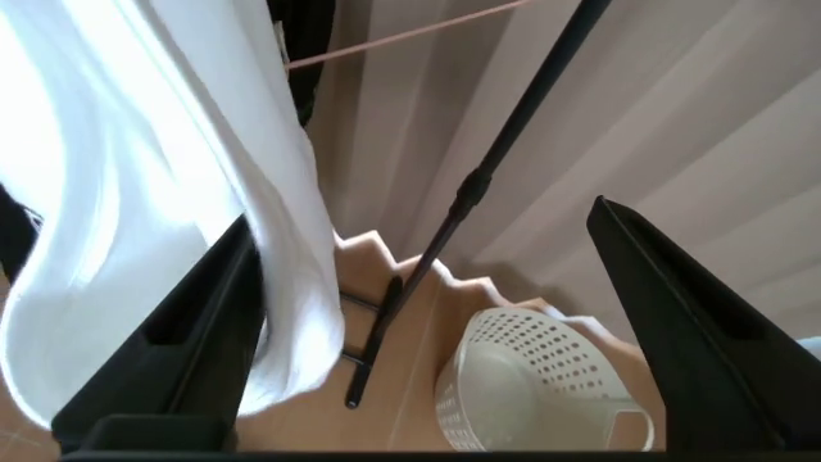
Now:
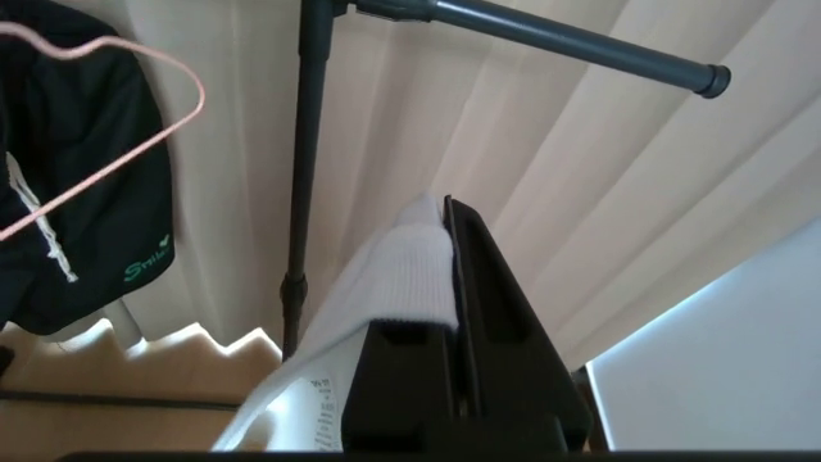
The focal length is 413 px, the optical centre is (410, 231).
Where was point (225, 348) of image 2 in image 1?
[338, 244]
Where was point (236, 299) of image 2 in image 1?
[363, 202]
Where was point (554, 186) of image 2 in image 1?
[751, 164]
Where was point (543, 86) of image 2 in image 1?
[803, 38]
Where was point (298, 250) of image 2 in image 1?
[501, 152]
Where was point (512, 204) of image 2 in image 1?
[689, 173]
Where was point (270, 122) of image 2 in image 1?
[466, 26]
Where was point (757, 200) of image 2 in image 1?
out of view
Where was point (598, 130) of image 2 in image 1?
out of view
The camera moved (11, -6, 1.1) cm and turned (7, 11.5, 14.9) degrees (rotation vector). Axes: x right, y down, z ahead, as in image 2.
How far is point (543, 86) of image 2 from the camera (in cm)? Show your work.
Same point in image 1: (803, 38)
Lens distortion: small
With the camera's turn undone = (803, 38) rotated by (-7, -11.5, -14.9) degrees = (612, 50)
Disparity in x = 612 − 543 = 69 px
Pixels from centre = 612 − 410 = 202 px
Depth = (focal length × move right − pixels from centre × move ahead) ÷ disparity = (413 × 11 − 202 × 1.1) ÷ 69 = (4543 − 222.2) ÷ 69 = 4320.8 ÷ 69 = 62.6 cm
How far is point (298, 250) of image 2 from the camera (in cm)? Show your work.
Same point in image 1: (501, 152)
Lens distortion: small
With the camera's turn undone = (501, 152) rotated by (-7, -11.5, -14.9) degrees = (401, 195)
Disparity in x = 401 − 298 = 103 px
Pixels from centre = 401 − 410 = -9 px
Depth = (focal length × move right − pixels from centre × move ahead) ÷ disparity = (413 × 11 − (-9) × 1.1) ÷ 103 = (4543 − (-9.9)) ÷ 103 = 4552.9 ÷ 103 = 44.2 cm
